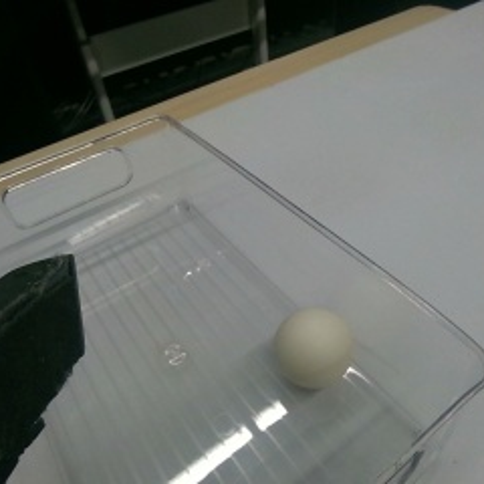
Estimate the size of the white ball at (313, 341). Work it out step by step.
Real size ≈ 4.0 cm
Edge pixels: (313, 309), (313, 388)
Size in the image = 388 − 309 = 79 px
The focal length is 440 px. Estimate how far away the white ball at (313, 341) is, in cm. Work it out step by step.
Distance from the camera = focal length × real size / size in the image = 440 × 4.0 / 79 = 22.3 cm
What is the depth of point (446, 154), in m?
0.390
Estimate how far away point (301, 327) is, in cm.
22.5
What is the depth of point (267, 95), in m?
0.500
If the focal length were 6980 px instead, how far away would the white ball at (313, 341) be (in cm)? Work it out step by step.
Distance from the camera = focal length × real size / size in the image = 6980 × 4.0 / 79 = 353.4 cm
